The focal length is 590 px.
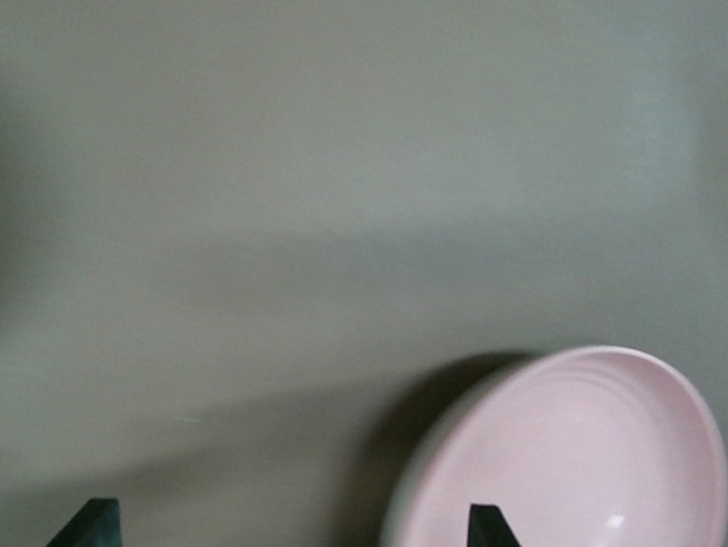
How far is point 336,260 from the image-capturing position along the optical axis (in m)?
0.27

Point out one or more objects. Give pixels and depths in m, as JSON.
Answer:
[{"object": "pale pink plate", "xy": [570, 505], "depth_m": 0.305}]

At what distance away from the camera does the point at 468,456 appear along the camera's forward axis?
0.28 m

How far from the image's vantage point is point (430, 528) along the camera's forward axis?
27.2 centimetres

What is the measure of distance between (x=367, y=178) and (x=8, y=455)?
7.32 inches

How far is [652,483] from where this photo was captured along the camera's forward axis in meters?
0.32

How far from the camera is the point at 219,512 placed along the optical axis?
0.798 ft

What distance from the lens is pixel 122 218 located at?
22.8 cm

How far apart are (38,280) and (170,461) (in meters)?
0.09

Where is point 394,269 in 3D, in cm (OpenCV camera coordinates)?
(1.4, -0.1, 27.6)

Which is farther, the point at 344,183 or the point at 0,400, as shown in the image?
the point at 344,183

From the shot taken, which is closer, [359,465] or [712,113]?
[359,465]

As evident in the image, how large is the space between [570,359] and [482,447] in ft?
0.19

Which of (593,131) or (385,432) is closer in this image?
(385,432)

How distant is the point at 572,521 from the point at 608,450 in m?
0.04

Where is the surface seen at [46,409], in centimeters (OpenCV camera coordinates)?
(-12.3, 5.2, 21.7)

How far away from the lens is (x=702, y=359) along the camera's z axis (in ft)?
1.16

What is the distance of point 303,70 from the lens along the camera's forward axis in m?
0.26
